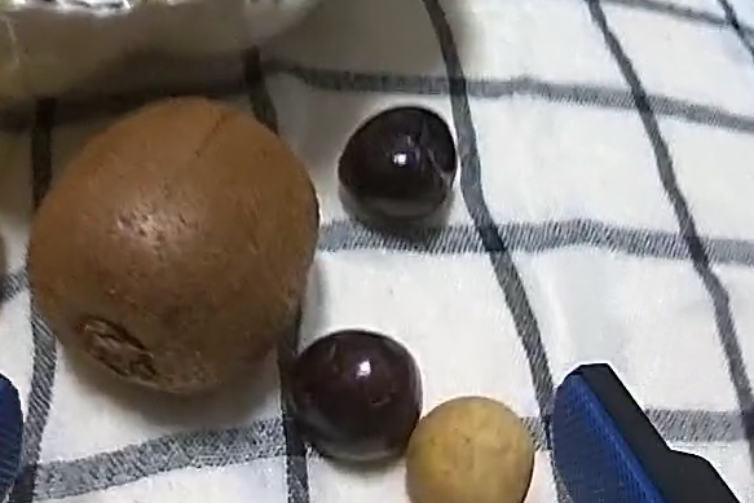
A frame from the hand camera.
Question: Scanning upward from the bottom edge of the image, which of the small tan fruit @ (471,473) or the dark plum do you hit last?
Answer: The dark plum.

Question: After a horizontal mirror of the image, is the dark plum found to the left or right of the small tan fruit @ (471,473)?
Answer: Right.

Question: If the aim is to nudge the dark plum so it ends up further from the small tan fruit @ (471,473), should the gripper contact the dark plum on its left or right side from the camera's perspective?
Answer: Right.

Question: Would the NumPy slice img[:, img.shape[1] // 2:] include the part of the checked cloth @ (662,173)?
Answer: Yes.

